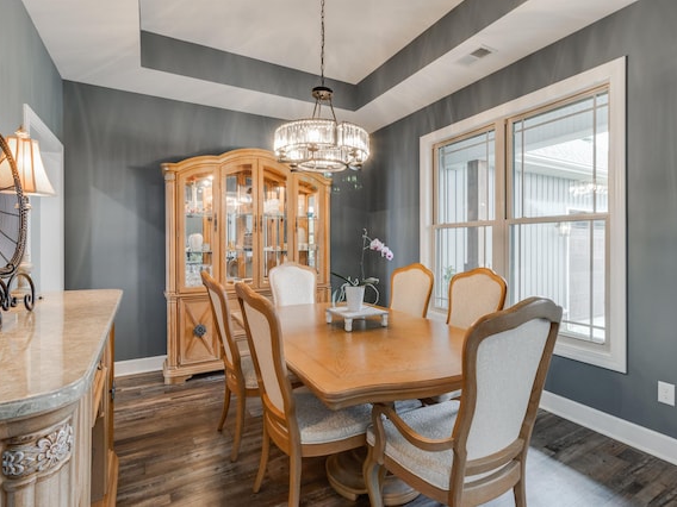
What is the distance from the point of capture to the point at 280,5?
111 inches

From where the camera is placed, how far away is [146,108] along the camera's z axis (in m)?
3.72

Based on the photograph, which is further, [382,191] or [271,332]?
[382,191]

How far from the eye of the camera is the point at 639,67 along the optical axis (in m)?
2.25

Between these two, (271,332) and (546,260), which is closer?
(271,332)

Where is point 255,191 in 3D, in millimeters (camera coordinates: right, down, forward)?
(-807, -612, 3749)

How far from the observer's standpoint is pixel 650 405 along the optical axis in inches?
87.0

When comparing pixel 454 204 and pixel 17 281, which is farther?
pixel 454 204

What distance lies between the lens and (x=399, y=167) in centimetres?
435

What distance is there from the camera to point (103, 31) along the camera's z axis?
2677 millimetres

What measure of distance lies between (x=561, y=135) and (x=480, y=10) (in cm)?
107

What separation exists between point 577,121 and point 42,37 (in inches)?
150

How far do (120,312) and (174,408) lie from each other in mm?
1290

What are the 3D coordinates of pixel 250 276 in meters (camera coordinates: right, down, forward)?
(-0.87, 0.23, 3.81)

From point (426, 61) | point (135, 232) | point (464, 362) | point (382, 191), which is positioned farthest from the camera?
point (382, 191)

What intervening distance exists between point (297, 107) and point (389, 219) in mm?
1621

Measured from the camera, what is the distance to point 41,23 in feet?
8.28

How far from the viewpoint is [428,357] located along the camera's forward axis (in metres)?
1.65

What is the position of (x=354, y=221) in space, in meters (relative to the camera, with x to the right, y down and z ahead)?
(0.21, -0.40, 4.84)

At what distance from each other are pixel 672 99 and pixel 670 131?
0.58 feet

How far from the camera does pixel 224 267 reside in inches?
143

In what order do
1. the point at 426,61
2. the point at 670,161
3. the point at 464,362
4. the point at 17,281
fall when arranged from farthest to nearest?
the point at 426,61 > the point at 670,161 > the point at 17,281 > the point at 464,362

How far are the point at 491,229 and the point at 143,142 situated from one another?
11.0 feet
